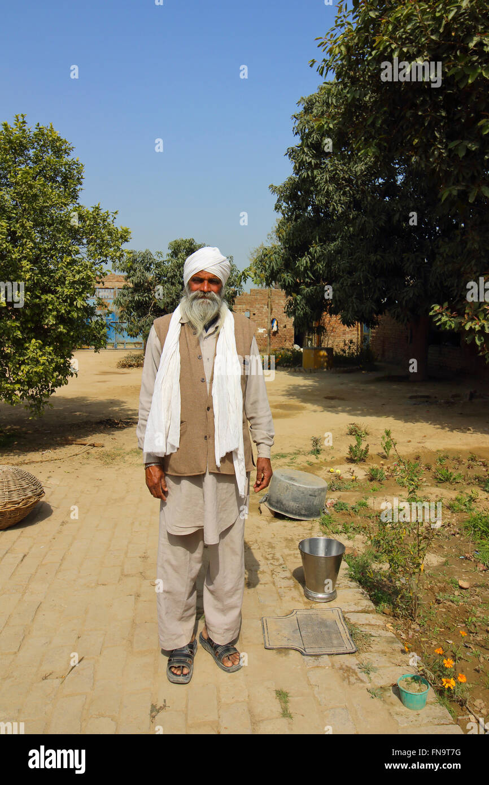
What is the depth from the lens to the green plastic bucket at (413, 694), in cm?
252.5
